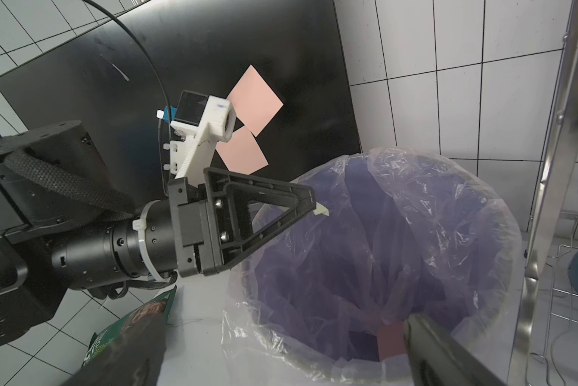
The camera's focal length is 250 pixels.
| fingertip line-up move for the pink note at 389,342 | right: 5.5 inches, down: 9.8 inches |
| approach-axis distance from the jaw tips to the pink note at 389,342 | 6.2 inches |
